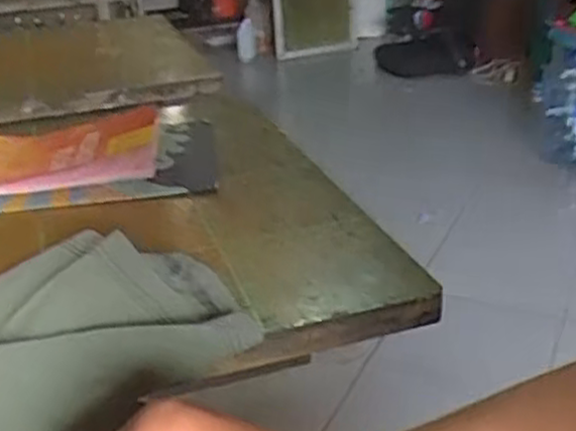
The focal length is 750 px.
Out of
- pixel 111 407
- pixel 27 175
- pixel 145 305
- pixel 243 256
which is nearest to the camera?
pixel 111 407

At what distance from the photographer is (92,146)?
1.860 feet

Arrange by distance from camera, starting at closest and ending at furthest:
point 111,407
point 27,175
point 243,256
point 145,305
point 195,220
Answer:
point 111,407 < point 145,305 < point 243,256 < point 195,220 < point 27,175

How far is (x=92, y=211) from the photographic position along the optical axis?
19.99 inches

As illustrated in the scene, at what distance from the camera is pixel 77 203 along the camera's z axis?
1.719 ft

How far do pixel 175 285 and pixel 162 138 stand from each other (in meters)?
0.249

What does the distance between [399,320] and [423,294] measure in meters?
0.018

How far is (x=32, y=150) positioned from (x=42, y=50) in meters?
0.557

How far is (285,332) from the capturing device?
36.8 cm

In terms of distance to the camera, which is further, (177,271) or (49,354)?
(177,271)

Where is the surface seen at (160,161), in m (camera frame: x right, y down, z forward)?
(-0.097, -0.041, 0.571)

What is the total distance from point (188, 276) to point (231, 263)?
0.042 meters

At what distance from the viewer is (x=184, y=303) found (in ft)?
1.232

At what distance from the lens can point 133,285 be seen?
37.2 cm

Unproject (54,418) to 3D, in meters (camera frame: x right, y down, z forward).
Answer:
(-0.097, 0.084, 0.310)

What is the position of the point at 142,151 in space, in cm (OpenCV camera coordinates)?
(-10.8, -4.8, 55.7)

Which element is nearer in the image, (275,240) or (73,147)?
(275,240)

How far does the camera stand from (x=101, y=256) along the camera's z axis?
0.379m

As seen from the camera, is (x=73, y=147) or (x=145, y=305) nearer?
(x=145, y=305)

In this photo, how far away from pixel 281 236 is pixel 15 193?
20.3cm

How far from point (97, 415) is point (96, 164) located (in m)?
0.267

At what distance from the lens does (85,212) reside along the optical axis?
1.659ft

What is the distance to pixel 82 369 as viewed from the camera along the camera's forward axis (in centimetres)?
32.2
